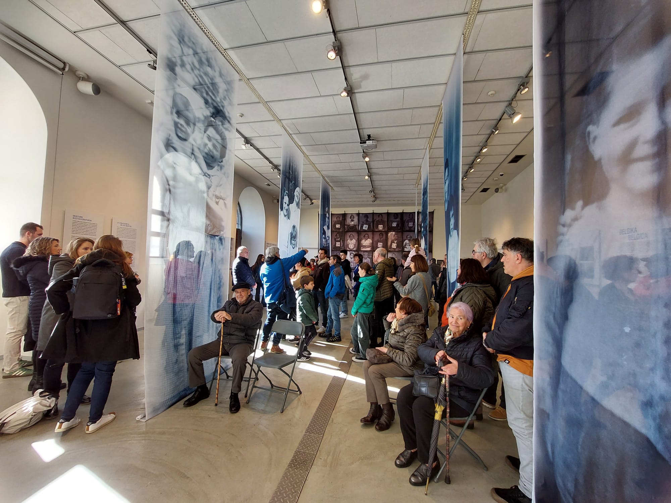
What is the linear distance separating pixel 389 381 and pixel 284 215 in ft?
12.2

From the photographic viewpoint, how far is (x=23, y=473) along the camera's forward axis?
6.32 feet

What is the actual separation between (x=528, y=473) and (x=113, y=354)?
10.4 feet

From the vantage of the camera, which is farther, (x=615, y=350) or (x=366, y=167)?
(x=366, y=167)

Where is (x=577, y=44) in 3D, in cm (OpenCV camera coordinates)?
(89, -76, 103)

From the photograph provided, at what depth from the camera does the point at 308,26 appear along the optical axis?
10.5 ft

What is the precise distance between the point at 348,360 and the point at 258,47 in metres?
4.48

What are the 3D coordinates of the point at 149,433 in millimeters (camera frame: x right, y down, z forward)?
(-1602, 1564, 2402)

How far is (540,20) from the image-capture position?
124 centimetres

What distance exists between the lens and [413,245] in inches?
194

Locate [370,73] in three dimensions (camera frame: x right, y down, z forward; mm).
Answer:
(507, -2556, 3998)

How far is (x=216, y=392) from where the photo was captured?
122 inches

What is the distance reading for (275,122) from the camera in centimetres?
553

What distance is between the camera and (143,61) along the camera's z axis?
3.91 meters

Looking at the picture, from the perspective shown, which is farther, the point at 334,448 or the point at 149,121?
the point at 149,121

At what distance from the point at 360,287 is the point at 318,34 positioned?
10.6ft

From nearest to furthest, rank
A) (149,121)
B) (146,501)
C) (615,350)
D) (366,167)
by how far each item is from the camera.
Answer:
1. (615,350)
2. (146,501)
3. (149,121)
4. (366,167)

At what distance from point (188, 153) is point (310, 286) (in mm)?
2483

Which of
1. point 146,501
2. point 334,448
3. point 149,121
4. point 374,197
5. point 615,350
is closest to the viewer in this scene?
point 615,350

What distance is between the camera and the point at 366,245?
13.3 m

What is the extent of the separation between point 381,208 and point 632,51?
41.8 ft

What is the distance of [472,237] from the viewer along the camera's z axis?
41.8ft
